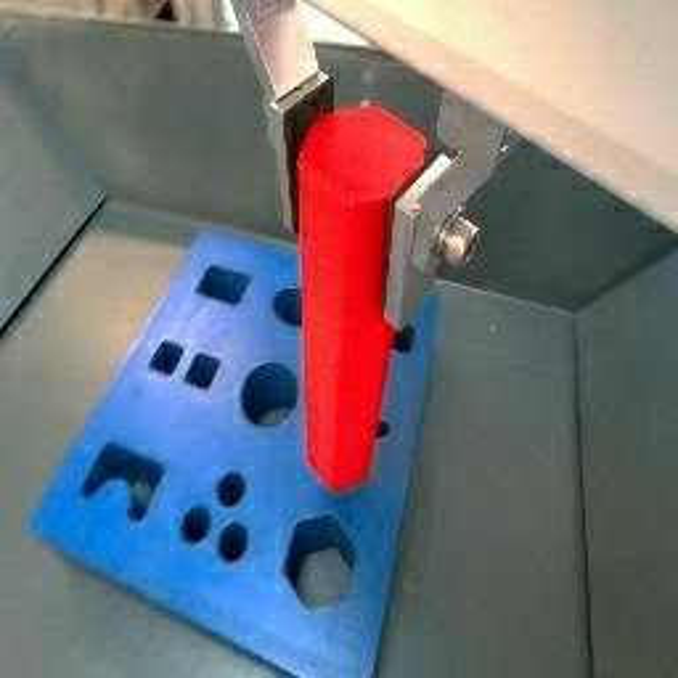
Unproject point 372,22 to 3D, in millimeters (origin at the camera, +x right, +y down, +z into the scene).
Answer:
(8, -49, 85)

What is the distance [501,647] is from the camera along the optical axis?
26.1cm

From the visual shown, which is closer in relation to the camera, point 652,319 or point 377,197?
point 377,197

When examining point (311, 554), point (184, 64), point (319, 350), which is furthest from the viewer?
point (184, 64)

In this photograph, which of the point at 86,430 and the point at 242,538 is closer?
the point at 242,538

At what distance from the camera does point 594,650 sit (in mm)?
253

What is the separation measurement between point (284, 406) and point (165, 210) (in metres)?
0.270

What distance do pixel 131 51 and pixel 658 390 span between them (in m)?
0.497

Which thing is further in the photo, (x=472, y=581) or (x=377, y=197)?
(x=472, y=581)

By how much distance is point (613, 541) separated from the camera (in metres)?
0.269

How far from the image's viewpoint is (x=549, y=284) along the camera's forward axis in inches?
15.11

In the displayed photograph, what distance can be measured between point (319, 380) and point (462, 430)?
7.95 inches

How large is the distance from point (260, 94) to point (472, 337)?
256 mm

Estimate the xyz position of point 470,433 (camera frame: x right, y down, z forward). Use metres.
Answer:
(0.113, 0.057, 0.335)

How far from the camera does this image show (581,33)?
0.209ft

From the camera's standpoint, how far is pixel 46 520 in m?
0.263

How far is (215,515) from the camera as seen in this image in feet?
0.853

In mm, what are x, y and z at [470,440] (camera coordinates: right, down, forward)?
(111, 62, 331)

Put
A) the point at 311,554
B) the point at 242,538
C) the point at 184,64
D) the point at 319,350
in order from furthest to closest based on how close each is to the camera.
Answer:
the point at 184,64 > the point at 311,554 > the point at 242,538 > the point at 319,350

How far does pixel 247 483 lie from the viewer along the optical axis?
0.884 ft

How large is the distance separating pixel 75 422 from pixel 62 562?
9.3 centimetres

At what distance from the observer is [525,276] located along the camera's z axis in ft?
1.272

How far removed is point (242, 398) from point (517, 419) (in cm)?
22.2
